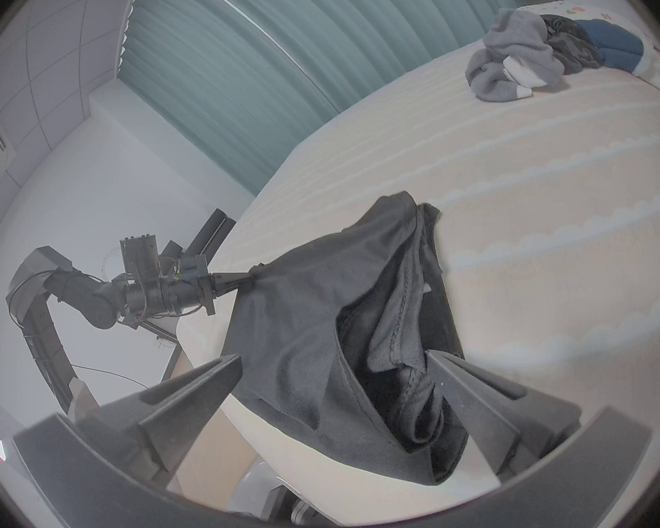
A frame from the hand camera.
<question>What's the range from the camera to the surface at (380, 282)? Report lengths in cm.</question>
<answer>14.5 cm</answer>
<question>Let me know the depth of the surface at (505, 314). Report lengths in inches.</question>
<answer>4.0 in</answer>
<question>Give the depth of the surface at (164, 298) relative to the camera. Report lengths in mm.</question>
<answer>237 mm</answer>
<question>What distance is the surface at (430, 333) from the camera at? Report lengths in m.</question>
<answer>0.111 m</answer>
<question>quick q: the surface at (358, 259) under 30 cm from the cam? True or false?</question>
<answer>true</answer>
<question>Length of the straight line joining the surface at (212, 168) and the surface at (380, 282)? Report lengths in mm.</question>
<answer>2715 mm</answer>
